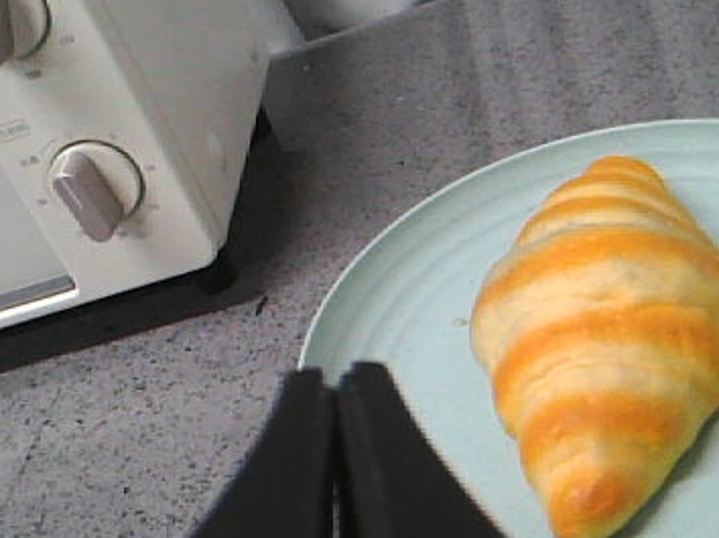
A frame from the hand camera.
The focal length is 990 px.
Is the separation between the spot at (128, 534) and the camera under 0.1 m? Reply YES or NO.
NO

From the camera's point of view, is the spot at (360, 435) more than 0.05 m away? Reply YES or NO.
YES

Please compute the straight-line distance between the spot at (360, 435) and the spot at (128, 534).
roughly 0.266 m

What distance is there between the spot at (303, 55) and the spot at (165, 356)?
roughly 0.291 m

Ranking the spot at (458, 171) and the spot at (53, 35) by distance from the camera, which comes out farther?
the spot at (458, 171)

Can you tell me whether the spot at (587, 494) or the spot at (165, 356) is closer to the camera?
the spot at (587, 494)

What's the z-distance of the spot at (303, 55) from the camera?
roughly 0.644 m

